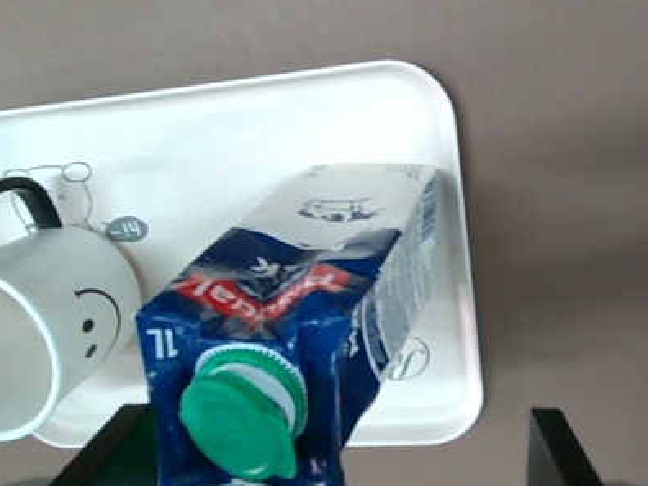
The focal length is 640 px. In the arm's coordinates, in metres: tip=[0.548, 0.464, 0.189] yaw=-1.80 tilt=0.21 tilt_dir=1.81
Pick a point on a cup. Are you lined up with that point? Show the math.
Cup: at (4, 342)
Spot straight below the gripper: (365, 385)
Gap right in the picture ≈ -0.233 m
Gap up in the picture ≈ -0.061 m, ignoring height (the point only appears above the landing spot because of the viewpoint)
Picture right, in the arm's axes = (cos(yaw), sin(yaw)) = (cos(-1.80), sin(-1.80)) = (-0.227, -0.974)
Picture up, in the arm's axes = (-sin(yaw), cos(yaw)) = (0.974, -0.227)
Move = gap right * picture right + gap up * picture up = -0.233 * (-0.227, -0.974) + (-0.061) * (0.974, -0.227) = (-0.007, 0.241) m
New position = tip + move = (0.548, 0.464) + (-0.007, 0.241) = (0.541, 0.705) m
Distance to move = sqrt((-0.007)^2 + 0.241^2) = 0.241 m
Lined up (within 0.02 m)? 0.241 >= 0.02, so no
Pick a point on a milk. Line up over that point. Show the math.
Milk: at (293, 346)
Spot straight below the gripper: (365, 385)
Gap right in the picture ≈ -0.016 m
Gap up in the picture ≈ 0.019 m
Picture right, in the arm's axes = (cos(yaw), sin(yaw)) = (cos(-1.80), sin(-1.80)) = (-0.227, -0.974)
Picture up, in the arm's axes = (-sin(yaw), cos(yaw)) = (0.974, -0.227)
Move = gap right * picture right + gap up * picture up = -0.016 * (-0.227, -0.974) + 0.019 * (0.974, -0.227) = (0.022, 0.011) m
New position = tip + move = (0.548, 0.464) + (0.022, 0.011) = (0.570, 0.475) m
Distance to move = sqrt(0.022^2 + 0.011^2) = 0.025 m
Lined up before moving (within 0.02 m)? 0.025 >= 0.02, so no
